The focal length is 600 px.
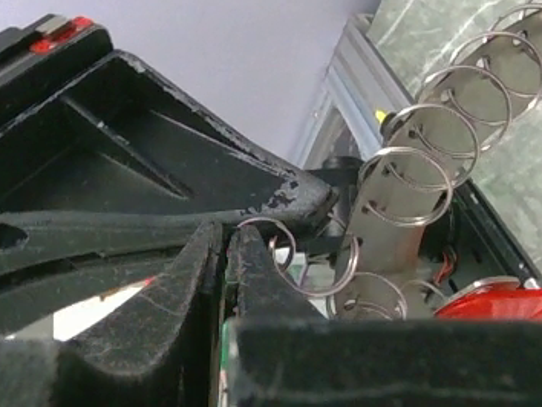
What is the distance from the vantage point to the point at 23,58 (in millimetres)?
167

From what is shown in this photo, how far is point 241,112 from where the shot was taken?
2.549 feet

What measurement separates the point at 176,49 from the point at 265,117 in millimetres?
162

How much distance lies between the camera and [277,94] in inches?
30.22

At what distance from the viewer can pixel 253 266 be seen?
0.112 metres

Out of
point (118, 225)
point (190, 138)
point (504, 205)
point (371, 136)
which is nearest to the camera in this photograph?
point (118, 225)

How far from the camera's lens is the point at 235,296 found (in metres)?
0.099

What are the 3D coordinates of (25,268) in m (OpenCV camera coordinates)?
(-0.065, 0.017, 0.159)

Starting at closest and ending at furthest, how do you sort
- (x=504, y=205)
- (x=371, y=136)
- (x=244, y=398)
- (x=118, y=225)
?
(x=244, y=398) < (x=118, y=225) < (x=504, y=205) < (x=371, y=136)

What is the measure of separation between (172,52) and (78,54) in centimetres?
53.1

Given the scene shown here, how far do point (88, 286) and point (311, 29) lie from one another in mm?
598

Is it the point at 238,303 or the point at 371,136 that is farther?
the point at 371,136

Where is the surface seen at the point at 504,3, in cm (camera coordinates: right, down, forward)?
(19.3, -16.5, 49.0)

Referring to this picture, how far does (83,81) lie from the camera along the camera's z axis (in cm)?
17.1

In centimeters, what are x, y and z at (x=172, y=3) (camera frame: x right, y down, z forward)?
(-10.7, -21.7, 63.8)

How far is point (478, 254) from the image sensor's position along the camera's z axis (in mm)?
504

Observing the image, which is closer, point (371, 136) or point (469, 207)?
point (469, 207)

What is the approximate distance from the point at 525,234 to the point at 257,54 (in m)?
0.383

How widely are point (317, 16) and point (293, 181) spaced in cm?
58.0

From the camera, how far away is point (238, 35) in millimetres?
688

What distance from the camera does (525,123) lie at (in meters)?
0.469

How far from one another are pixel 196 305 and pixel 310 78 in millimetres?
694

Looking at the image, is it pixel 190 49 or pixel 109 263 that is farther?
pixel 190 49
